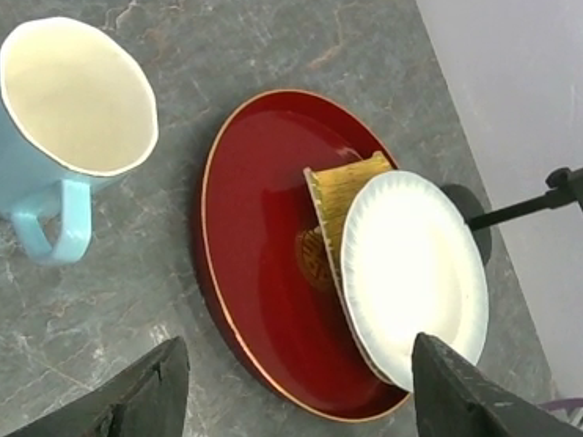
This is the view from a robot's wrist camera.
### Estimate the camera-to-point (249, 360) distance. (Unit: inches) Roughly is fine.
Roughly 18 inches

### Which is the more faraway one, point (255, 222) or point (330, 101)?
Point (330, 101)

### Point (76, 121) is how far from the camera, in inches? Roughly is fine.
Roughly 14 inches

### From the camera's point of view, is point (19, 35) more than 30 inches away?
No

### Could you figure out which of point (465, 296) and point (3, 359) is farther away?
Point (465, 296)

